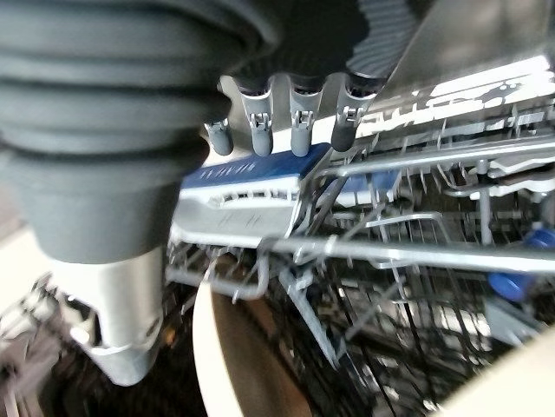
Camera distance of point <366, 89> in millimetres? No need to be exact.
~108 mm
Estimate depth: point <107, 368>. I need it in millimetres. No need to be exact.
~105 mm
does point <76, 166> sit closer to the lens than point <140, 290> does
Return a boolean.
True
